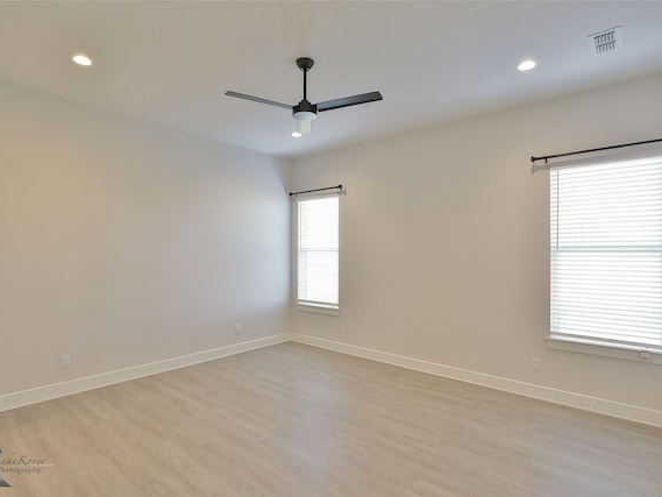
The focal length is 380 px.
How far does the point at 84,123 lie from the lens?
3856 millimetres

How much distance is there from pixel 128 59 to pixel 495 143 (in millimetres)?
3444

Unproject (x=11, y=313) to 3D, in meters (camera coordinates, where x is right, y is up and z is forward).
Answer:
(-2.88, -0.59, 3.41)

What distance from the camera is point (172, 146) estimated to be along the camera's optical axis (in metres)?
4.60

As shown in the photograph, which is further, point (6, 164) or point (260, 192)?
point (260, 192)

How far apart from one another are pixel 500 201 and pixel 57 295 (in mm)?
4517

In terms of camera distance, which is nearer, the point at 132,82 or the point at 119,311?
the point at 132,82

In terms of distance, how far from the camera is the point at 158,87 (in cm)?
337

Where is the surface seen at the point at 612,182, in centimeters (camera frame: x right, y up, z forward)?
(243, 57, 329)

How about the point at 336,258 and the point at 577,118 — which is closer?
the point at 577,118

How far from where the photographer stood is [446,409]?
340cm

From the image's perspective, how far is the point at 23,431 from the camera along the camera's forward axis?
9.73 feet

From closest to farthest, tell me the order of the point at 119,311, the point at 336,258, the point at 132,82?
the point at 132,82, the point at 119,311, the point at 336,258

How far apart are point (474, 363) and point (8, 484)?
155 inches

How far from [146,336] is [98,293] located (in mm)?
738

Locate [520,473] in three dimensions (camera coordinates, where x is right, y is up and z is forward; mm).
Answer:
(1206, -1428, 2422)

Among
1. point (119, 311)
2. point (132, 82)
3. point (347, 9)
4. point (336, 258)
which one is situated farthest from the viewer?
point (336, 258)

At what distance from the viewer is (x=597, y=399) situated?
3.35m

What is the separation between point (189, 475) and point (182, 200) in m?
3.21

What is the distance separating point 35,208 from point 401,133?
12.9ft

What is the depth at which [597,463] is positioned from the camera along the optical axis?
2.55m

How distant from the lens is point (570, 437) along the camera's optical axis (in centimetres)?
290

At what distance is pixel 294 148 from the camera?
540 cm
